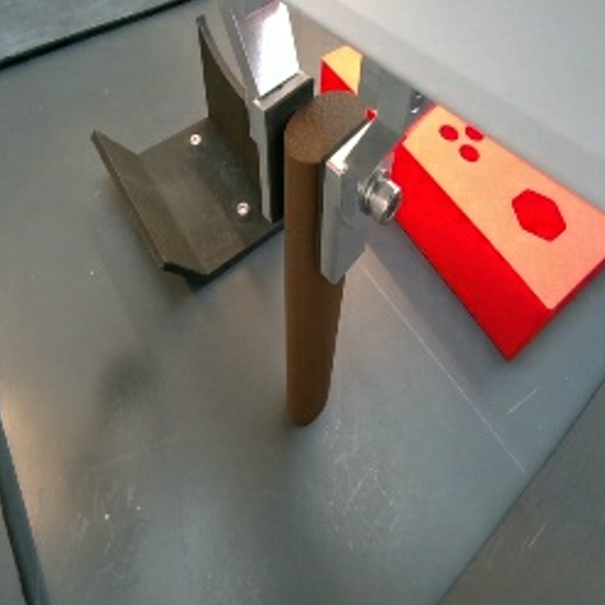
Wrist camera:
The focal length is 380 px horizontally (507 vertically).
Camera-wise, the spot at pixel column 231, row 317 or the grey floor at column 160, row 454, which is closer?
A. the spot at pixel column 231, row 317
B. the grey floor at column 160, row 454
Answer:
B. the grey floor at column 160, row 454
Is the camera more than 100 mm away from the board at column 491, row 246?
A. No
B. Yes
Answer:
B. Yes
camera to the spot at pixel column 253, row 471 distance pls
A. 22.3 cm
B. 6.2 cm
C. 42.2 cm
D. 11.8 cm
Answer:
A. 22.3 cm
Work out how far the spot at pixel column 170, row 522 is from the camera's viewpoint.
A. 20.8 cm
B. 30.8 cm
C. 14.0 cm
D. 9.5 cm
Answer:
A. 20.8 cm
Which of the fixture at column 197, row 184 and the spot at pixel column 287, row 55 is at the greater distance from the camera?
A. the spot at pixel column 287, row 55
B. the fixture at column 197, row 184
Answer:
B. the fixture at column 197, row 184
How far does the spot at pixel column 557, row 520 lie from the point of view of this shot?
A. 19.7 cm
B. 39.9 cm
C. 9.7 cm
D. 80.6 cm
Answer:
A. 19.7 cm
